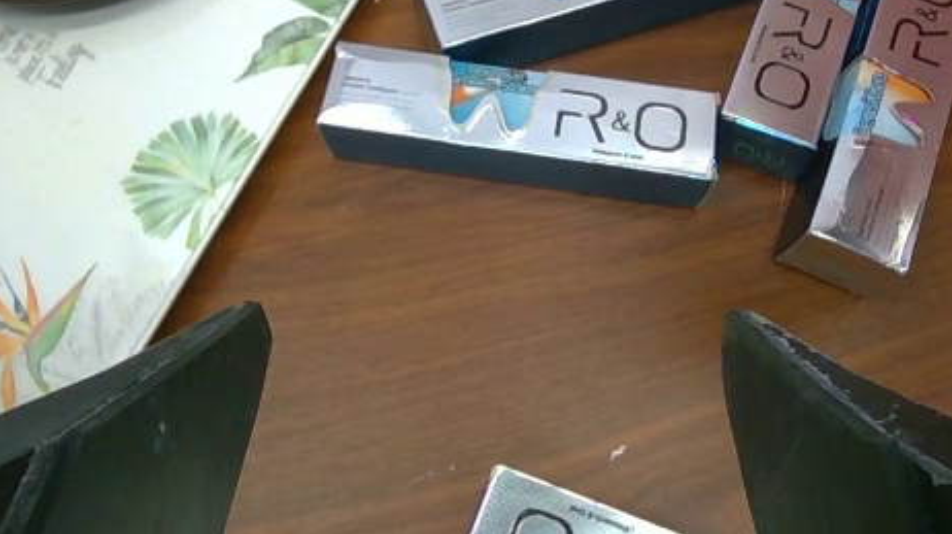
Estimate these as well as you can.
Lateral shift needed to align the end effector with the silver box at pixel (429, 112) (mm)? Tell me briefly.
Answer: About 40 mm left.
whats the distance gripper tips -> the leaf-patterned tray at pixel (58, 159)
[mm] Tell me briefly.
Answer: approx 343 mm
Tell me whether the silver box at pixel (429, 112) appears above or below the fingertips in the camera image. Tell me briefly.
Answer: The silver box at pixel (429, 112) appears above the fingertips in the camera image.
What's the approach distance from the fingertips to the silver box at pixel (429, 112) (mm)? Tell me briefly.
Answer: About 199 mm along the axis.
